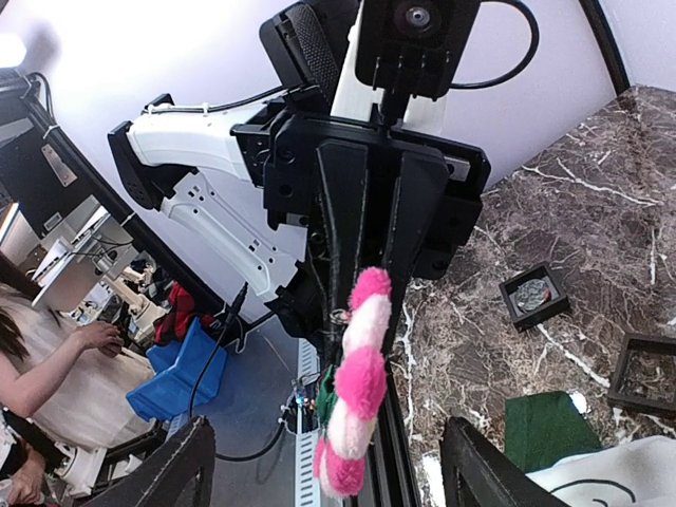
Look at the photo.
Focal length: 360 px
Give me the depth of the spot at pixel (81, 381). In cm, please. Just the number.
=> 69.1
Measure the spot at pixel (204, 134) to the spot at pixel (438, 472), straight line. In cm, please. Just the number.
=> 38.8
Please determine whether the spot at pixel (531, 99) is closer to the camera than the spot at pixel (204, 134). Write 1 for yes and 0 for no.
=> 0
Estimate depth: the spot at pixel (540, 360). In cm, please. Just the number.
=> 32.1
